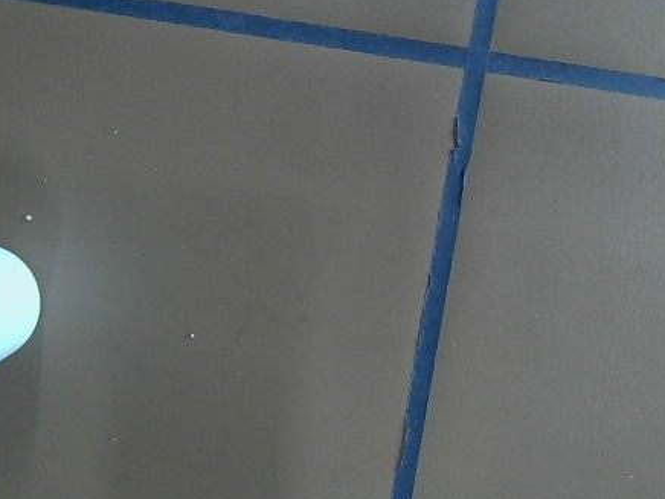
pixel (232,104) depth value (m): 0.351
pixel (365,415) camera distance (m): 0.350
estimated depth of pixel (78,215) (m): 0.356
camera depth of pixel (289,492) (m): 0.353
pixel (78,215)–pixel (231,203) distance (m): 0.077
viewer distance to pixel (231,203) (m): 0.352
